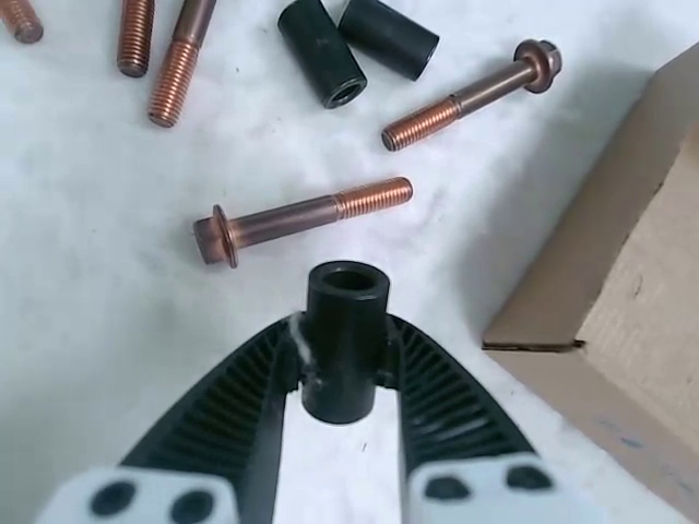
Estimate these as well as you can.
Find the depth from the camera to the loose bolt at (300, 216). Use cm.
16.2
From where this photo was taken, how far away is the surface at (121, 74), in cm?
16.7
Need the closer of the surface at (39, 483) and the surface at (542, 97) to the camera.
surface at (39, 483)
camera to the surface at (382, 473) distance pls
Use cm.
16.4
